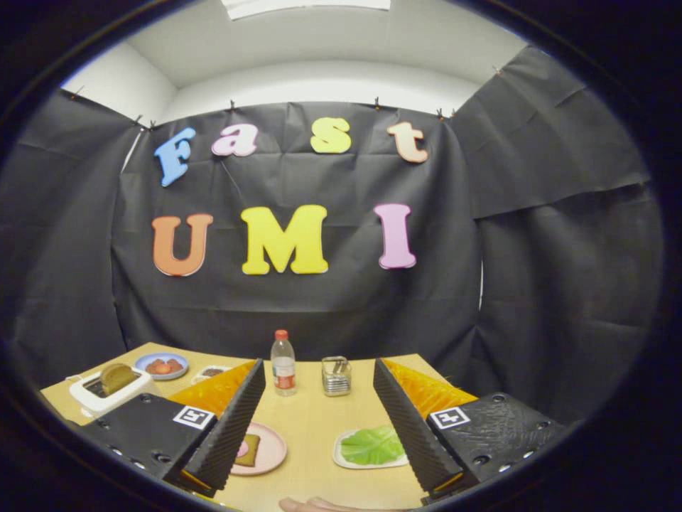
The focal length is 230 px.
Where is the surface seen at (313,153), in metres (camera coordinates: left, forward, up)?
(0.119, 0.944, 0.540)

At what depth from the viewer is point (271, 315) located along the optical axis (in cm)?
85.5

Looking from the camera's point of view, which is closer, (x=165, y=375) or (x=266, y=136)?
(x=165, y=375)

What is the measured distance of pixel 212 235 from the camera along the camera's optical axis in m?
0.853

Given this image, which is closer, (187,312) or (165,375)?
(165,375)

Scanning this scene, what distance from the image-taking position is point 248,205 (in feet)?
2.912

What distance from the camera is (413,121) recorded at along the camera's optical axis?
0.977 m

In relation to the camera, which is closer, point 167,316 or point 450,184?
point 167,316

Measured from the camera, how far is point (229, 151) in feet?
2.883

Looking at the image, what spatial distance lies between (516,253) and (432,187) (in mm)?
503

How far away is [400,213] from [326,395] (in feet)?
2.734

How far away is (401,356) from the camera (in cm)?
76.9

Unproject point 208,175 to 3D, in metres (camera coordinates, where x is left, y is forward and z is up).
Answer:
(0.603, 0.863, 0.434)

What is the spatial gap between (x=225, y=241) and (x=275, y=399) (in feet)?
2.333

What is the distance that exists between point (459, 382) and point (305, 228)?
114.9cm

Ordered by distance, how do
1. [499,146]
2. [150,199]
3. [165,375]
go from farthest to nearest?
[150,199] → [499,146] → [165,375]

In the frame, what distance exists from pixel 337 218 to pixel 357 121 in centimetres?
62.1

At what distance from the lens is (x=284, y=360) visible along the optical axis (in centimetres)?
50.6

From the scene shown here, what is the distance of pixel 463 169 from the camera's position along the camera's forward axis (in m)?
0.937

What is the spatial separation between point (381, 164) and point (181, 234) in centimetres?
97.1

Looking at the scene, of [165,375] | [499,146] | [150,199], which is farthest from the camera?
[150,199]

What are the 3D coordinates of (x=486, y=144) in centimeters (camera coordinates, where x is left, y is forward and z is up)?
(-67.7, 75.4, 58.8)

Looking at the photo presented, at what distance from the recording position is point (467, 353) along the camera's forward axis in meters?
0.881
